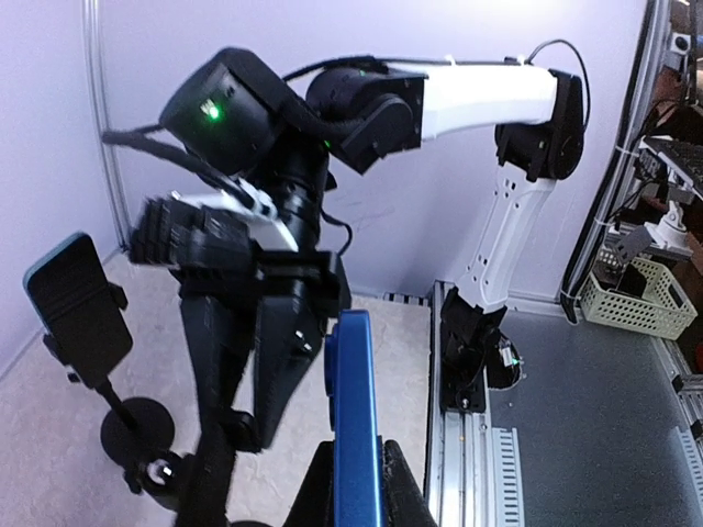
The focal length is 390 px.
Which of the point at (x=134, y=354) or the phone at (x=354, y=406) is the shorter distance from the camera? The phone at (x=354, y=406).
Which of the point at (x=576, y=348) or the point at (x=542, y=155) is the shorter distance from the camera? The point at (x=542, y=155).
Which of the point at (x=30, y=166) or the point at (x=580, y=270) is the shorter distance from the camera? The point at (x=30, y=166).
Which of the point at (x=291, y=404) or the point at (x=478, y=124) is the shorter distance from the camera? The point at (x=478, y=124).
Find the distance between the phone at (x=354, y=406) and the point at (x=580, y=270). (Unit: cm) 77.1 centimeters.
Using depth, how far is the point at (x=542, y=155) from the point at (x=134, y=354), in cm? 65.4 centimeters.
